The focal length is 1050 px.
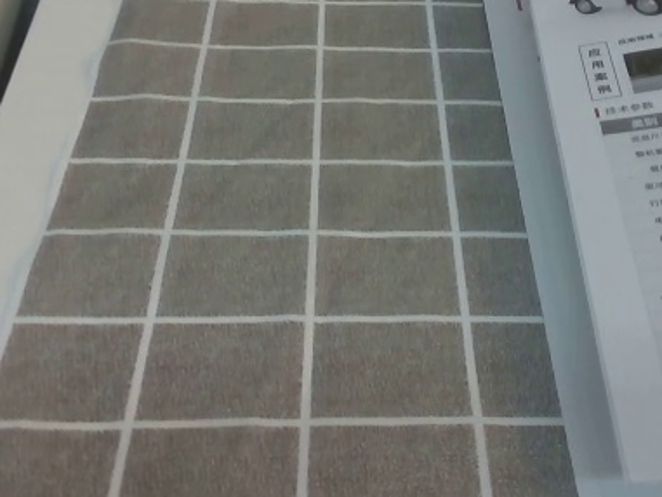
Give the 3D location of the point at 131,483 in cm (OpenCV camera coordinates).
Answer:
(-5.6, 6.6, 30.5)

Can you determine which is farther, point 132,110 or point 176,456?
point 132,110

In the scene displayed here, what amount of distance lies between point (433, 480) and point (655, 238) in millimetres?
113

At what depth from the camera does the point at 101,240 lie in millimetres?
380

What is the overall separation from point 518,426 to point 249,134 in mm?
173

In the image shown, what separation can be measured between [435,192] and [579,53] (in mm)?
90

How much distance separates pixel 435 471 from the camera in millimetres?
305

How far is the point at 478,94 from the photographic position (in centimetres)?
44.5

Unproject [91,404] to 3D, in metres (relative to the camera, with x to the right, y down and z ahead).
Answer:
(-0.072, 0.047, 0.326)

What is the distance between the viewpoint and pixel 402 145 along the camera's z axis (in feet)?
1.373

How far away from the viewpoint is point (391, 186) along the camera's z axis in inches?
15.71

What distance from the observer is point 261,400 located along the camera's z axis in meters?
0.325

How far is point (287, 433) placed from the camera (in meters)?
0.316

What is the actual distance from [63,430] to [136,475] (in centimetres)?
2.9

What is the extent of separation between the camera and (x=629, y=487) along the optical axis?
0.298m

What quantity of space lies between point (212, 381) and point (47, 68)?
197 mm

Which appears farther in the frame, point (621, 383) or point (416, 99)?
point (416, 99)

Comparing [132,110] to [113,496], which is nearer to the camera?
[113,496]

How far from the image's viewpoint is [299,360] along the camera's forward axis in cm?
33.7

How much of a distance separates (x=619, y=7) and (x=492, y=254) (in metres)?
0.141

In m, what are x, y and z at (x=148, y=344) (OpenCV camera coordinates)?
(-0.058, 0.031, 0.343)
